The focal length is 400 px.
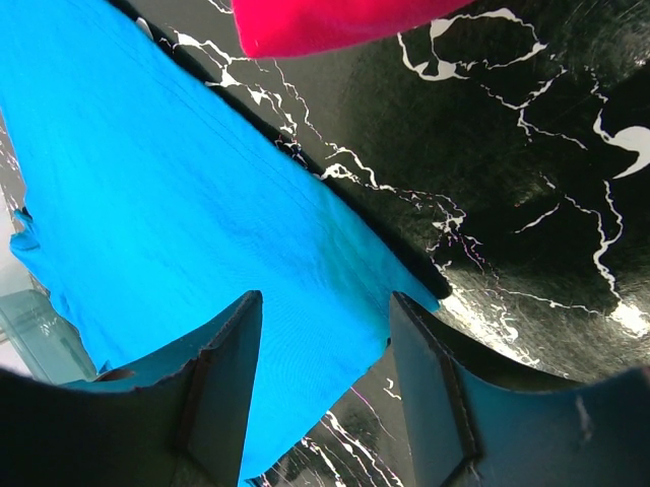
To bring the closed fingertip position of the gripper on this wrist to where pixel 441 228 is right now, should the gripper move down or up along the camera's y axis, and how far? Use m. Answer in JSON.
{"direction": "up", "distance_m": 0.026}

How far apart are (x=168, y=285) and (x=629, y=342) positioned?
31.1 centimetres

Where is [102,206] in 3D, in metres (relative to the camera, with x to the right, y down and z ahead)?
(-0.205, -0.037, 0.356)

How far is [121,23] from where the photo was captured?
0.703 feet

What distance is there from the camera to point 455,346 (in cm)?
9.0

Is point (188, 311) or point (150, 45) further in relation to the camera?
point (188, 311)

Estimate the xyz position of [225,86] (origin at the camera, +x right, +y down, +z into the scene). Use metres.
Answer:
(-0.049, -0.076, 0.187)

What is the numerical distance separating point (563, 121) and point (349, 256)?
9.5 cm

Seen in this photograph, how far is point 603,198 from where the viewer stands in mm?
108

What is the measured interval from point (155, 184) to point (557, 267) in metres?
0.244

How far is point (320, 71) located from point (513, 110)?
0.236 ft

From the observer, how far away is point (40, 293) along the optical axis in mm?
814

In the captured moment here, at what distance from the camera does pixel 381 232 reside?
0.164 m

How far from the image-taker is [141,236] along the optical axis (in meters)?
0.326

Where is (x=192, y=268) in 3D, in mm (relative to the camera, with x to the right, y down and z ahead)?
(-100, 15, 290)

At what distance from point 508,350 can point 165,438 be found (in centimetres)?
12.7

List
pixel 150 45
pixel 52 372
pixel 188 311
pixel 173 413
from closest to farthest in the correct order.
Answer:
pixel 173 413, pixel 150 45, pixel 188 311, pixel 52 372

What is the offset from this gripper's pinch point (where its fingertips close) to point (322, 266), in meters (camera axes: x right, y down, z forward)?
(-0.001, -0.011, 0.042)

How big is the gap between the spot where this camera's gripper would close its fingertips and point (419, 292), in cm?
3.8

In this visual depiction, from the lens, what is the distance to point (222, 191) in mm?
222

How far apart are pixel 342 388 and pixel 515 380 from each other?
17.5 cm

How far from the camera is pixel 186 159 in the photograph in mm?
232

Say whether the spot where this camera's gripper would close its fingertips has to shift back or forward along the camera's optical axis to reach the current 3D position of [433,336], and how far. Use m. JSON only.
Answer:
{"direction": "back", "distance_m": 0.052}

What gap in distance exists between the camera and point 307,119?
0.163 meters

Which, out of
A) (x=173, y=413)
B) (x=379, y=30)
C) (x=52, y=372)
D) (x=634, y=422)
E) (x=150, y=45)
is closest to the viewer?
(x=634, y=422)

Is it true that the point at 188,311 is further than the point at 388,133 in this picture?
Yes

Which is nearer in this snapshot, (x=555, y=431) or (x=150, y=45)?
(x=555, y=431)
